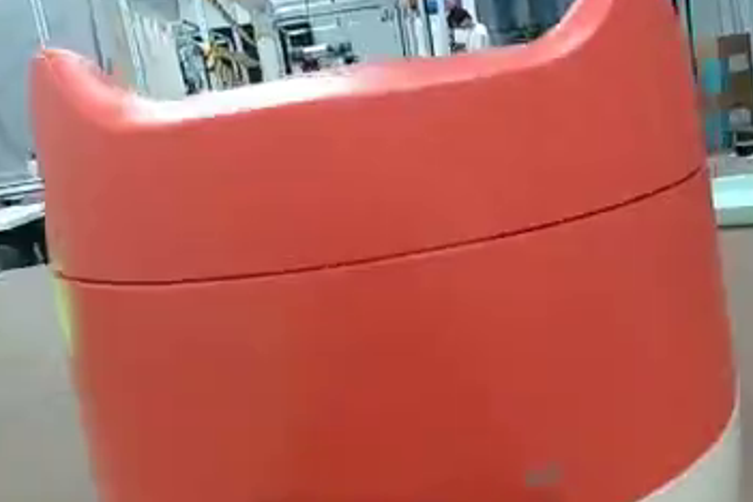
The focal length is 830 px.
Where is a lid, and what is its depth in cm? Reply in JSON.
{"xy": [387, 159], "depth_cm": 14.3}
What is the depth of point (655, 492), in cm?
17.2
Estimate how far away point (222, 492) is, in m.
0.159
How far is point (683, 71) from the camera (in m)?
0.180
